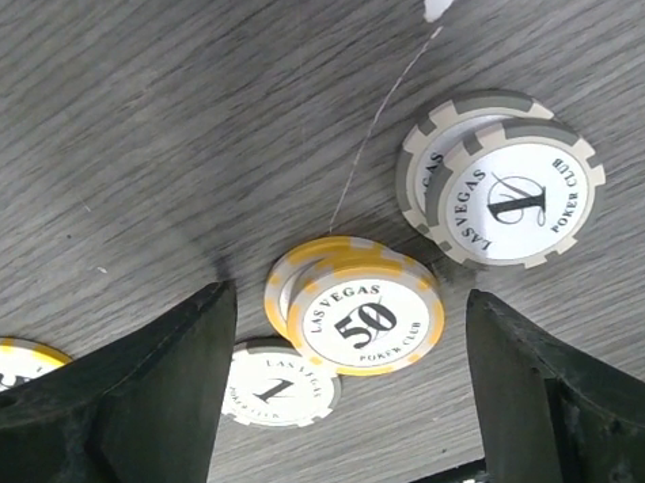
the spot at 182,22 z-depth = 112mm
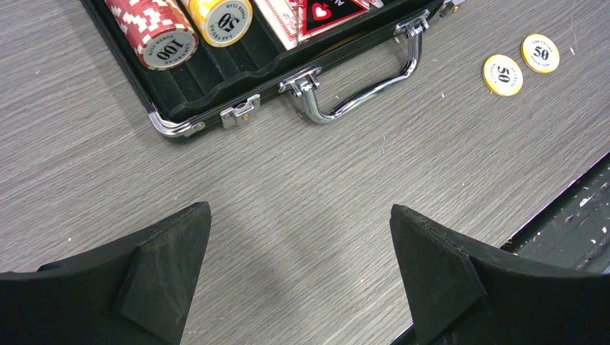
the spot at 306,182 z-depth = 229mm
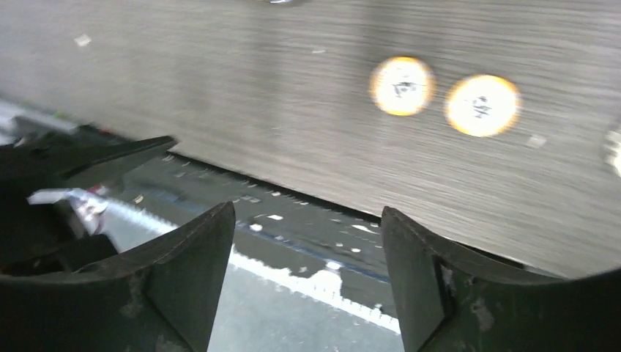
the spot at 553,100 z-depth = 188mm
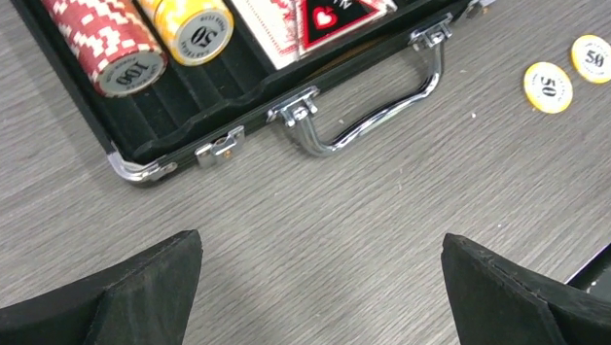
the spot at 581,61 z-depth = 311mm
